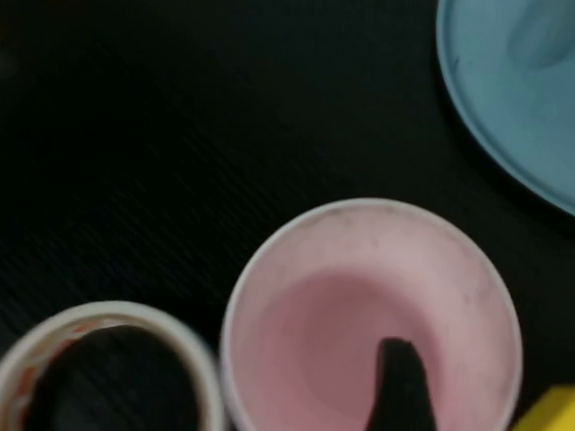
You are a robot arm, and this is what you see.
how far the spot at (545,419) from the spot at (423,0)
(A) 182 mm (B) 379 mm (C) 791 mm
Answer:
(A) 182 mm
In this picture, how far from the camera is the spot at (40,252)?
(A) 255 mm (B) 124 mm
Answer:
(A) 255 mm
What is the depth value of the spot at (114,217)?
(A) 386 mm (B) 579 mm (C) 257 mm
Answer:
(C) 257 mm
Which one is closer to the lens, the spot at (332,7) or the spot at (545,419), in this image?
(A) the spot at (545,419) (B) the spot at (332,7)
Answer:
(A) the spot at (545,419)
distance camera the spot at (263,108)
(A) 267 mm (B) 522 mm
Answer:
(A) 267 mm
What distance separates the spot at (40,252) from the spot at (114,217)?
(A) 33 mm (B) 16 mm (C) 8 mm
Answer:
(A) 33 mm
